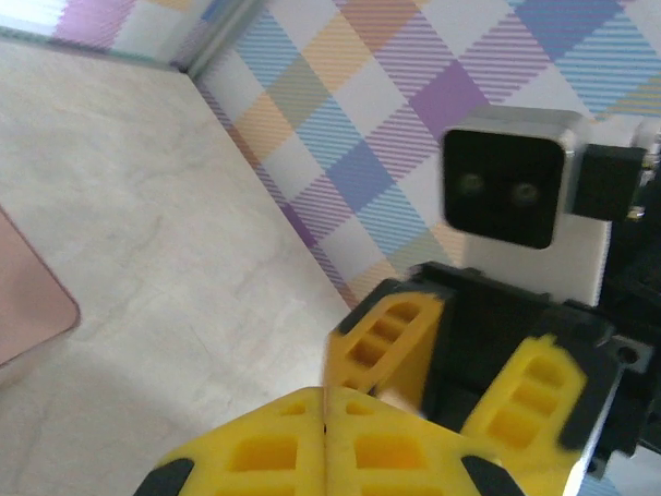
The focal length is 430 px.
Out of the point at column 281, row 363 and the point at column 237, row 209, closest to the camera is the point at column 281, row 363.
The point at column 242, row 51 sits 73 cm from the camera.
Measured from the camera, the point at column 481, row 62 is 60 cm away.
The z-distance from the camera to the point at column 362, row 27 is 65 cm.
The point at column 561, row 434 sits 11 cm from the camera.
